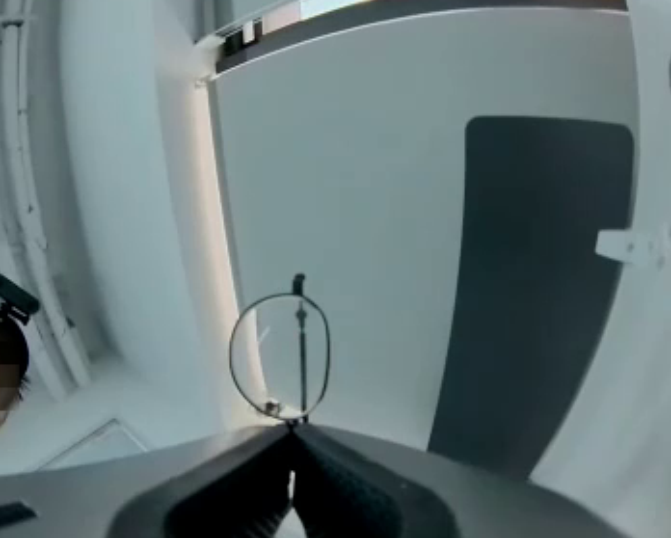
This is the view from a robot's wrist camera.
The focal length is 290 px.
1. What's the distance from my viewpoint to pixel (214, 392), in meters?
Roughly 0.998 m from the viewpoint.
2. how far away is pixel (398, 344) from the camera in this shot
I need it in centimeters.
Around 75.9 cm.
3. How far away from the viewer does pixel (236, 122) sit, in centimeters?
It's 75.7 cm away.
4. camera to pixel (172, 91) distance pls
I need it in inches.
Around 27.3 in.
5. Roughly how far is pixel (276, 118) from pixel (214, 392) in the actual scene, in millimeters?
Close to 969 mm.
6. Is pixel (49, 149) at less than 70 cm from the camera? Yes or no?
no
